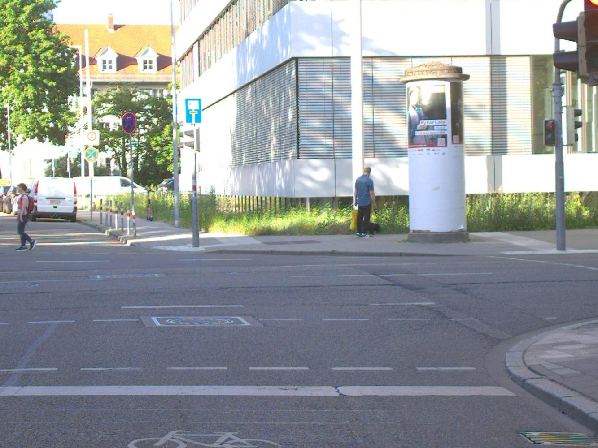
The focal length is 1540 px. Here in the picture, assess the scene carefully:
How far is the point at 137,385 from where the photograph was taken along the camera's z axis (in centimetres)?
1169

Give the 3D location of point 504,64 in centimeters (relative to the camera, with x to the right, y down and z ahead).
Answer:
(639, -492, 4791)

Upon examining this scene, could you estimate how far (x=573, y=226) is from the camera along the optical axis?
133ft

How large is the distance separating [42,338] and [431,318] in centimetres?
463

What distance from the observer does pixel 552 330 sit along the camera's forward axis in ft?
53.3

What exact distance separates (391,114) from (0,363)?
35.0 m

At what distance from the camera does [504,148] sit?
47.9 m

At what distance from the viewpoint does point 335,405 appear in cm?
1095

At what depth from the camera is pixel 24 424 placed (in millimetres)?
9806

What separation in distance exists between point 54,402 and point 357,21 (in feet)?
122

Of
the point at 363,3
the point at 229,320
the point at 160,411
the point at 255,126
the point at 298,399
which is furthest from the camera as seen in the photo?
the point at 255,126

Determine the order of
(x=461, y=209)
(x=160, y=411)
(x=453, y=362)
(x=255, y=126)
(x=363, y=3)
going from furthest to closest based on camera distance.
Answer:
(x=255, y=126) > (x=363, y=3) > (x=461, y=209) > (x=453, y=362) > (x=160, y=411)

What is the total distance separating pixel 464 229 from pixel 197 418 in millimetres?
26487

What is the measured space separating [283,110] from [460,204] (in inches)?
705

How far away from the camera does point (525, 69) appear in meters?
48.0

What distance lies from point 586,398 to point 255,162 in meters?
51.7

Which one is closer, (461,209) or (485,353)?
(485,353)

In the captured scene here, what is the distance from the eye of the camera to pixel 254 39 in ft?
204

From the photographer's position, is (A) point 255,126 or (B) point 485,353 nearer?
(B) point 485,353

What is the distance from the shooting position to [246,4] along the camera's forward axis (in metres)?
64.1

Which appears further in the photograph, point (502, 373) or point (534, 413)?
point (502, 373)

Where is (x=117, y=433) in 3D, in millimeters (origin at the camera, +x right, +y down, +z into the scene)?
(-1126, 1294, 9528)

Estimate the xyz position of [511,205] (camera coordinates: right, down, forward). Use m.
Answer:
(5.56, -0.48, 40.51)
